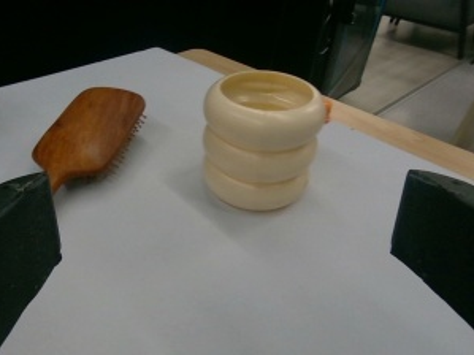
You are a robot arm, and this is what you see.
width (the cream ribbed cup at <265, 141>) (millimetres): 96
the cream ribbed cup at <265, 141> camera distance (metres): 0.267
